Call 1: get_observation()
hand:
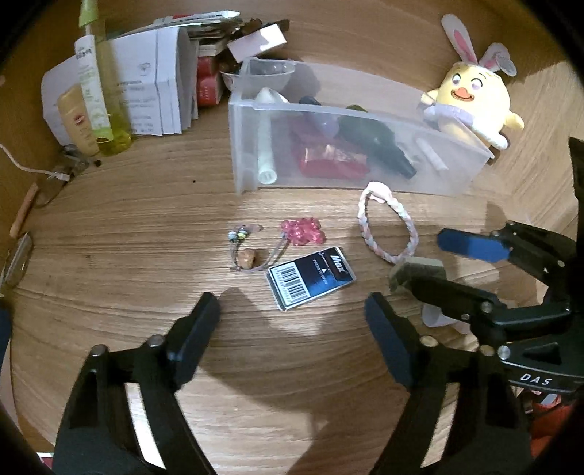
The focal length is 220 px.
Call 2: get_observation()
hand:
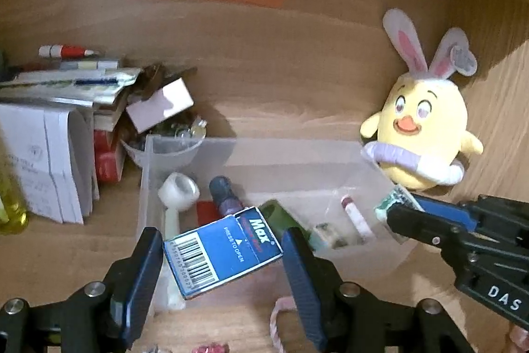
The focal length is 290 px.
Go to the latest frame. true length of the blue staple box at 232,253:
1.8 in.
